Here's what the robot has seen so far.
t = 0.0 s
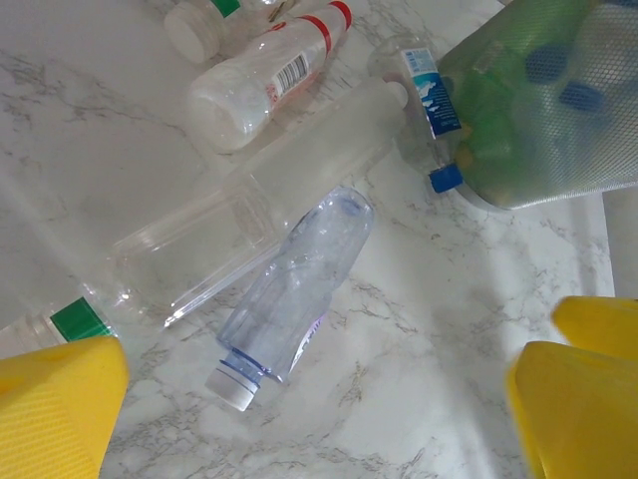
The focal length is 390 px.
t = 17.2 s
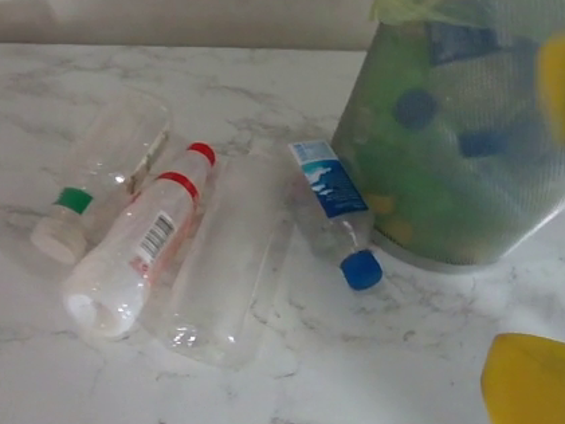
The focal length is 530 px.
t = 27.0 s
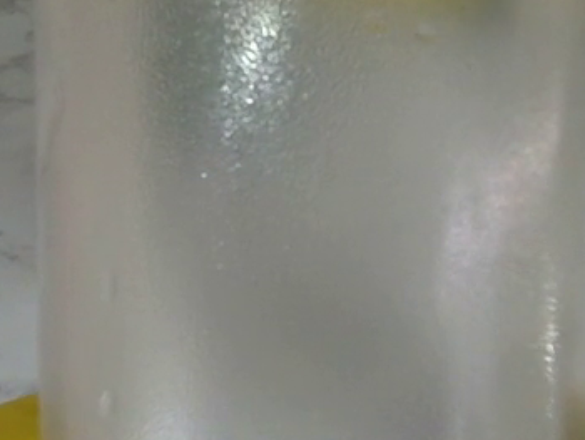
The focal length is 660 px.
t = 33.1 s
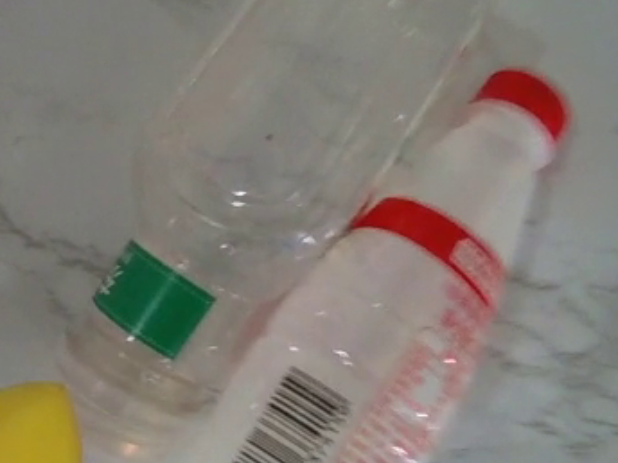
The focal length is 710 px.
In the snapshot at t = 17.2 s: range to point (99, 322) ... 35.8 cm
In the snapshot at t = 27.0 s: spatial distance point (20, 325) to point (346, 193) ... 36.4 cm
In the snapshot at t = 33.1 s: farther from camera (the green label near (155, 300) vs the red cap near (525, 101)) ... The red cap
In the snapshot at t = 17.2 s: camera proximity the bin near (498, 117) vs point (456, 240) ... The bin near (498, 117)
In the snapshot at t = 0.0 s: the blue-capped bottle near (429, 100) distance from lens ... 37.8 cm
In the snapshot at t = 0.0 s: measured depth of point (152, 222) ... 27.7 cm
